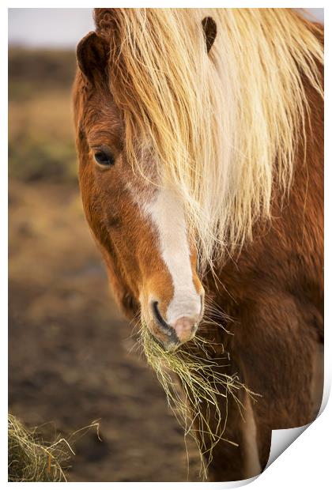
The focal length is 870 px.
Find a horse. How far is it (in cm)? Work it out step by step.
Pixel: (212, 204)
Edges: (177, 11), (259, 469)
Span in pixels = sqrt((259 - 177)^2 + (469 - 11)^2) = 465 px
Real span ≈ 80.0 cm
Depth = focal length * real span / span in pixels = 870 * 80.0 / 465 = 149.7 cm
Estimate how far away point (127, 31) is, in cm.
144.0
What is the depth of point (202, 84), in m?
1.44
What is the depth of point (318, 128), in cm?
158.0
